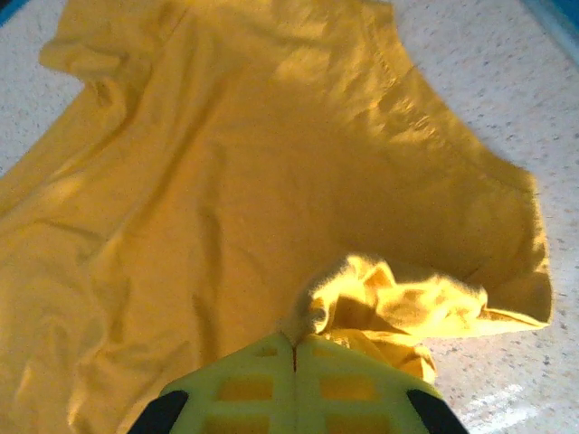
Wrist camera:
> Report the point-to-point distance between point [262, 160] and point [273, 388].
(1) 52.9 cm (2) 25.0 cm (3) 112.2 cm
2
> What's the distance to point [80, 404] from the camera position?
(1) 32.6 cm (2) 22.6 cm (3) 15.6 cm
1
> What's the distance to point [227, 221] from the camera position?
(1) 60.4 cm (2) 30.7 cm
2
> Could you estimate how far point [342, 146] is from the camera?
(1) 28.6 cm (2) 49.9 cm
1
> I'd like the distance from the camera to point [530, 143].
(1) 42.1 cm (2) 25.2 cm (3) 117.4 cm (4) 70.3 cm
2
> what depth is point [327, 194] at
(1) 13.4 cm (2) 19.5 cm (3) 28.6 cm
3
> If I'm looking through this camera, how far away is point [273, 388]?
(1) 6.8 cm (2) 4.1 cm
1
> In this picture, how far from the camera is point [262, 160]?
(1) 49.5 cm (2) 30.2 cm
2
